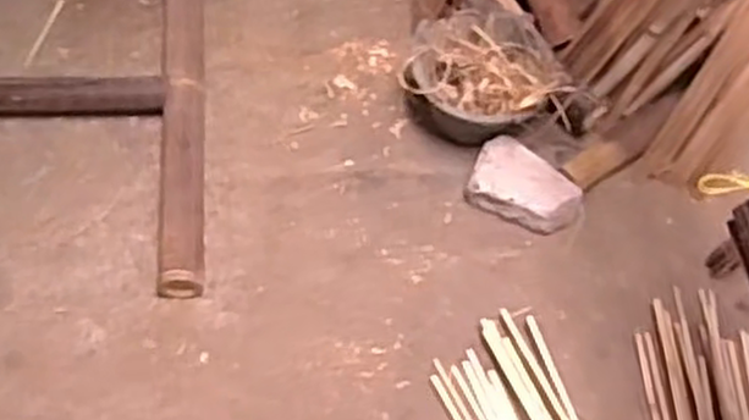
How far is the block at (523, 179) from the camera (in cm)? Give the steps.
Edge pixels: (474, 163), (580, 212)
Actual size ≈ 21.7 cm
Apparent size = √((580 - 474)² + (212 - 163)²) = 117 px
Focal length ≈ 930 px
Distance from the camera = focal length · actual size / apparent size = 930 · 21.7 / 117 = 172.5 cm
